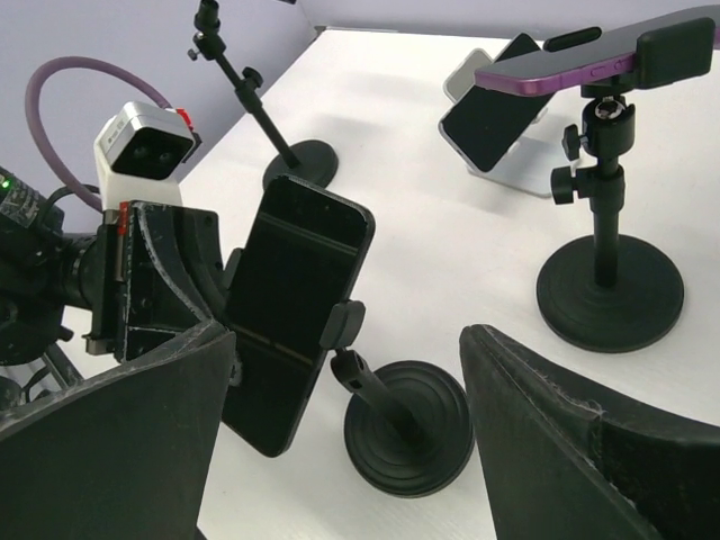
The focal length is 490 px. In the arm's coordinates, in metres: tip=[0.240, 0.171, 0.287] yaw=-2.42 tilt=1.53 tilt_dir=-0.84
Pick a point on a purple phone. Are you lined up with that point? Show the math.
Purple phone: at (538, 73)
Spot straight below the gripper: (500, 509)
Error right in the picture ≈ 0.084 m
Error up in the picture ≈ 0.132 m
Picture right, in the arm's axes = (cos(yaw), sin(yaw)) = (cos(-2.42), sin(-2.42)) = (-0.751, -0.661)
Picture up, in the arm's axes = (-sin(yaw), cos(yaw)) = (0.661, -0.751)
Move = error right · picture right + error up · picture up = 0.084 · (-0.751, -0.661) + 0.132 · (0.661, -0.751) = (0.024, -0.155) m
Goal = tip + move = (0.240, 0.171) + (0.024, -0.155) = (0.264, 0.016) m
Length of the move = √(0.024² + (-0.155)²) = 0.157 m
Lined up (within 0.02 m)? 0.157 ≥ 0.02, so no
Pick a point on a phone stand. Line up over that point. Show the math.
Phone stand: at (408, 428)
Spot straight below the gripper: (500, 509)
Error right in the picture ≈ -0.056 m
Error up in the picture ≈ 0.057 m
Picture right, in the arm's axes = (cos(yaw), sin(yaw)) = (cos(-2.42), sin(-2.42)) = (-0.751, -0.661)
Picture up, in the arm's axes = (-sin(yaw), cos(yaw)) = (0.661, -0.751)
Move = error right · picture right + error up · picture up = -0.056 · (-0.751, -0.661) + 0.057 · (0.661, -0.751) = (0.080, -0.006) m
Goal = tip + move = (0.240, 0.171) + (0.080, -0.006) = (0.320, 0.165) m
Length of the move = √(0.080² + (-0.006)²) = 0.080 m
Lined up before moving (within 0.02 m)? 0.080 ≥ 0.02, so no
